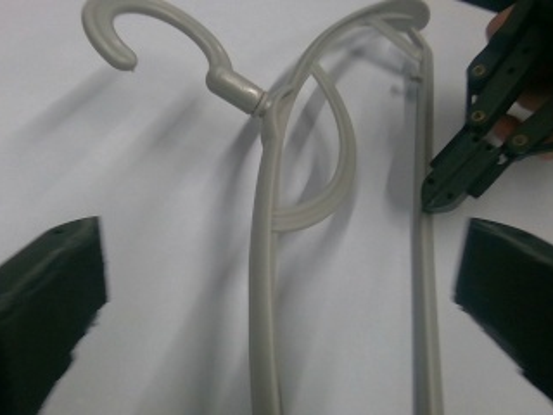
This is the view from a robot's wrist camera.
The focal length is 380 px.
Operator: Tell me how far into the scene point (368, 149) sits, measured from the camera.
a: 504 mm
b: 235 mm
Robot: b: 235 mm
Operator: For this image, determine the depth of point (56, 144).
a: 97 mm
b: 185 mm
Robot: b: 185 mm
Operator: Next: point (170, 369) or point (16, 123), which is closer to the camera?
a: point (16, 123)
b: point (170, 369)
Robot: b: point (170, 369)
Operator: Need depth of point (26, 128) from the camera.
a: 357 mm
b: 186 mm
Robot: b: 186 mm
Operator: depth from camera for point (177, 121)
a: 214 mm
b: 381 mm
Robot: a: 214 mm
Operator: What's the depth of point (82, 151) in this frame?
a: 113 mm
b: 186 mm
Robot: b: 186 mm
